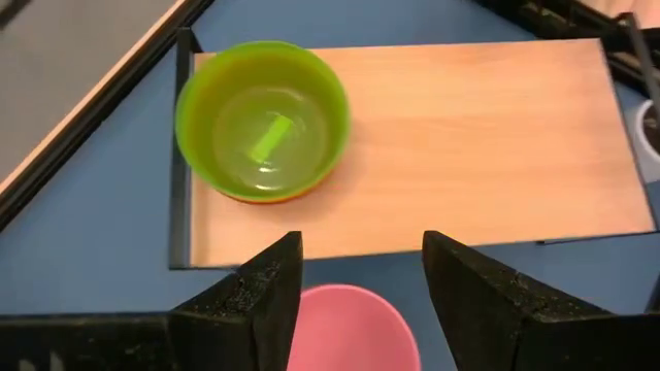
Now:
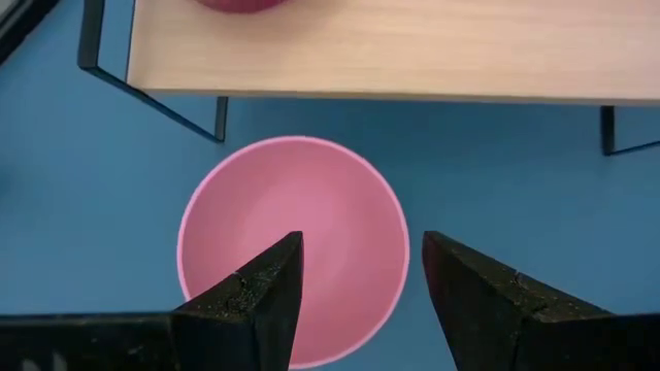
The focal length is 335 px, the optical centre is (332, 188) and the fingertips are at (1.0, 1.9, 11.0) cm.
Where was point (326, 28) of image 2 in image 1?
[340, 207]
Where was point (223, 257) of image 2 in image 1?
out of view
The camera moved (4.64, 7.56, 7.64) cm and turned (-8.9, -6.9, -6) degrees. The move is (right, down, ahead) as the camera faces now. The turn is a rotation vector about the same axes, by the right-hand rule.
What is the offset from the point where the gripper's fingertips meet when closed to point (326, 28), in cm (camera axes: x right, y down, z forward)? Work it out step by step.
In image 1: (340, 207)
Lens distortion: small
Without the rotation = (340, 207) rotated by (8.9, 6.9, 6) degrees = (381, 158)
Shift in y = 158 - 28 = 130 px
Pixels from centre = 158 - 188 = -30 px
Depth = (focal length * move down - pixels from centre * move ahead) / shift = (335 * 7.56 - (-30) * 7.64) / 130 = (2532.6 - (-229.2)) / 130 = 2761.8 / 130 = 21.2 cm
Right of the camera = (x - centre x) * depth / focal length = (326 - 332) * 21.2 / 335 = -0.4 cm
Down from the camera = (y - centre y) * depth / focal length = (28 - 188) * 21.2 / 335 = -10.1 cm
Offset = (right, down, depth) - fingertips = (-0.4, -10.1, 21.2) - (1.0, 1.9, 11.0) = (-1.4, -12.0, 10.2) cm
Between the fingers? no
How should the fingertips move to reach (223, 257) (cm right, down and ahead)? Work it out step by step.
In image 1: out of view, so can't triangulate
Estimated depth ~ 26.4 cm
Right of the camera = (x - centre x) * depth / focal length = (223 - 332) * 26.4 / 335 = -8.6 cm
Down from the camera = (y - centre y) * depth / focal length = (257 - 188) * 26.4 / 335 = 5.4 cm
Offset = (right, down, depth) - fingertips = (-8.6, 5.4, 26.4) - (1.0, 1.9, 11.0) = (-9.6, 3.5, 15.4) cm
Between the fingers? no
